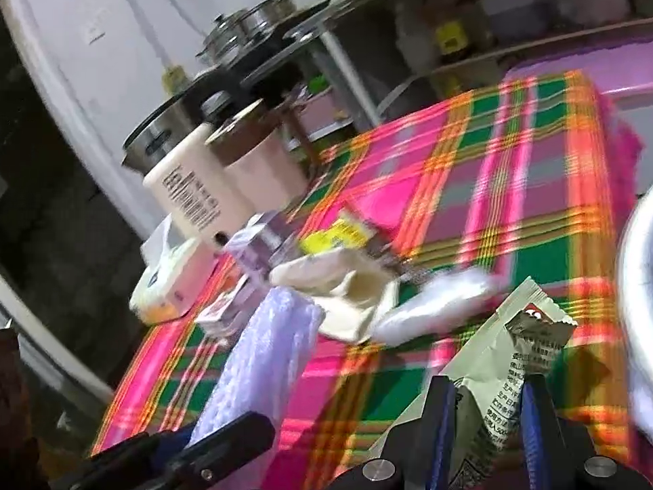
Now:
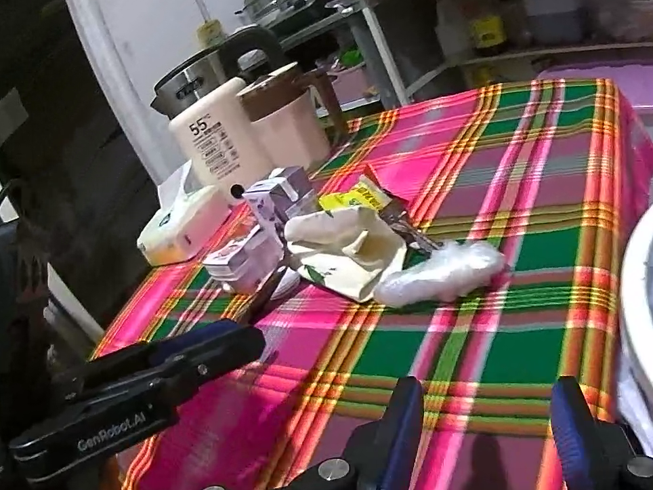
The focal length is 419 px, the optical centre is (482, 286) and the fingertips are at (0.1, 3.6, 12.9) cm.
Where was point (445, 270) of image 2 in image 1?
[438, 303]
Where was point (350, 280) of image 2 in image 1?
[344, 322]
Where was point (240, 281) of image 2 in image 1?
[235, 335]
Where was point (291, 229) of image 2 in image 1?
[277, 278]
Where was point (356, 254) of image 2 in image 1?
[346, 295]
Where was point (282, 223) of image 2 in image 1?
[267, 273]
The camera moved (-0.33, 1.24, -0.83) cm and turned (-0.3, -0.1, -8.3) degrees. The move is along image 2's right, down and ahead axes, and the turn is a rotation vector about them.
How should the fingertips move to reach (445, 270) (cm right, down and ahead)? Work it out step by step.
Match in image 1: (438, 303)
Lens distortion: small
With the camera's turn undone = (438, 303) rotated by (0.3, 0.1, 8.3) degrees = (437, 294)
Disparity in y = 294 - 270 = 24 px
Pixels from centre = 294 - 286 = 8 px
Depth = (focal length * move down - pixels from centre * move ahead) / disparity = (419 * 1.24 - 8 * (-0.83)) / 24 = (519.56 - (-6.64)) / 24 = 526.2 / 24 = 21.9 cm
Right of the camera = (x - centre x) * depth / focal length = (445 - 482) * 21.9 / 419 = -1.9 cm
Down from the camera = (y - centre y) * depth / focal length = (270 - 286) * 21.9 / 419 = -0.8 cm
Offset = (right, down, depth) - fingertips = (-1.9, -0.8, 21.9) - (0.1, 3.6, 12.9) = (-2.0, -4.4, 9.0) cm
Is that point where the fingertips would close? no
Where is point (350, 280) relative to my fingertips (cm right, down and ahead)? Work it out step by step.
Match in image 1: (344, 322)
Lens distortion: small
With the camera's turn undone = (344, 322) rotated by (0.3, 0.1, 8.3) degrees = (341, 300)
Disparity in y = 300 - 280 = 20 px
Pixels from centre = 300 - 286 = 14 px
Depth = (focal length * move down - pixels from centre * move ahead) / disparity = (419 * 1.24 - 14 * (-0.83)) / 20 = (519.56 - (-11.62)) / 20 = 531.18 / 20 = 26.6 cm
Right of the camera ~ -8.7 cm
Down from the camera ~ -0.4 cm
Offset = (right, down, depth) - fingertips = (-8.7, -0.4, 26.6) - (0.1, 3.6, 12.9) = (-8.8, -4.0, 13.7) cm
Is that point where the fingertips would close? no
